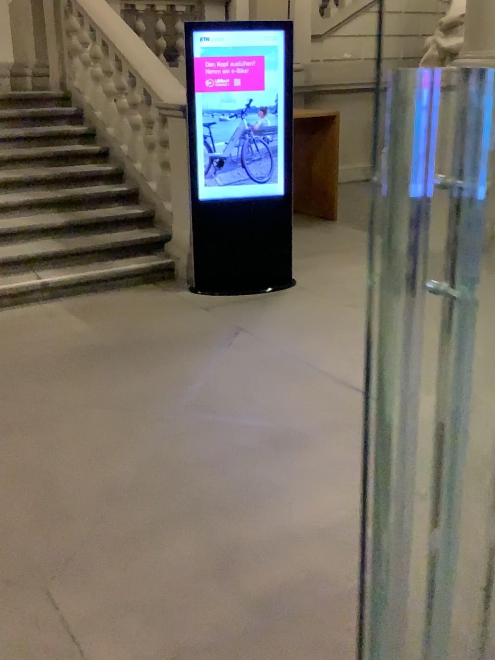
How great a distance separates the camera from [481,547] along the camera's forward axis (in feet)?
2.99

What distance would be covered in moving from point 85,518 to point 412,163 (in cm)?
218

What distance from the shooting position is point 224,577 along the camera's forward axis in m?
2.45

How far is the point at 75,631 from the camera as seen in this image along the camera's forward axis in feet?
7.30

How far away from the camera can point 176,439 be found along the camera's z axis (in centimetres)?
335

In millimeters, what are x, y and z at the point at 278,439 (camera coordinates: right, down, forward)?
(133, 469, 3339)

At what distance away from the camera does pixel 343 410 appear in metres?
3.60

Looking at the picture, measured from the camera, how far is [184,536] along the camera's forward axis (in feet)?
8.73

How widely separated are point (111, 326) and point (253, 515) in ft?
7.38

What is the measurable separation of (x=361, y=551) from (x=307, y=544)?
19cm

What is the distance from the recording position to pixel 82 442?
3.31 meters

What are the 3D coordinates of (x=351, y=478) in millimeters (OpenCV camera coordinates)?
(397, 571, 2987)

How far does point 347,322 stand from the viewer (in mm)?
4674

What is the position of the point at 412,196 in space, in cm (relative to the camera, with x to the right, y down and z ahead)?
(20, -16, 94)

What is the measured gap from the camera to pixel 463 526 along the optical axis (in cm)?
93
